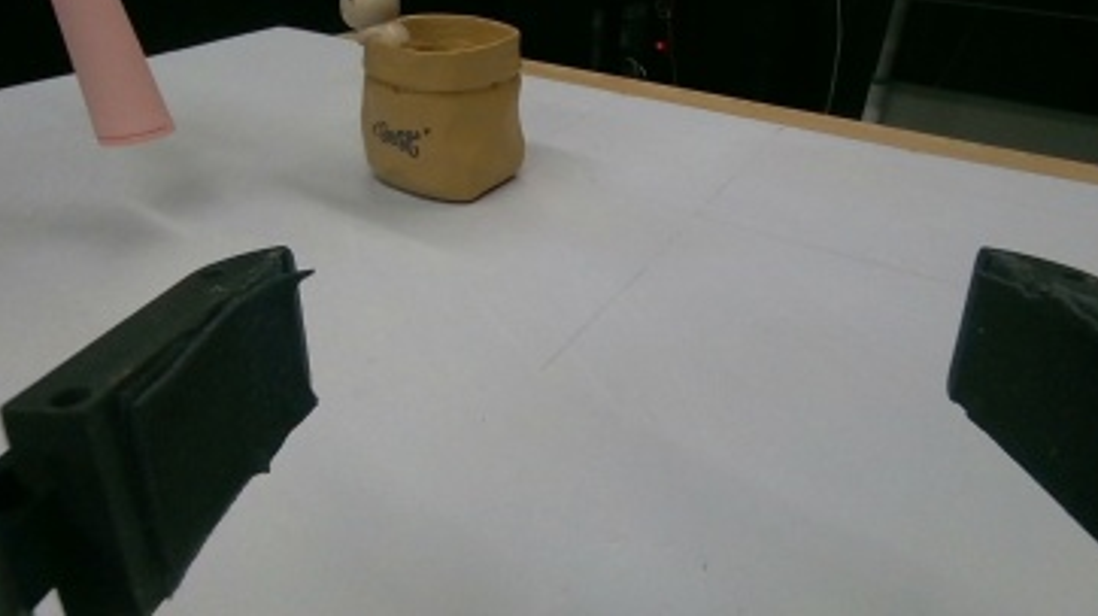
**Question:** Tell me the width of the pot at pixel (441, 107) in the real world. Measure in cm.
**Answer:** Around 7.6 centimeters across.

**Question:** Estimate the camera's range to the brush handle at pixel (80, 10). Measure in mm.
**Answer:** It's 270 millimeters away.

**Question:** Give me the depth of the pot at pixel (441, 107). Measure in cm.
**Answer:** The depth is 30.4 centimeters.

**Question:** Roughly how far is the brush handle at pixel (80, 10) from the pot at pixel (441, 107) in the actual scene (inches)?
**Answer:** Just about 5.9 inches.

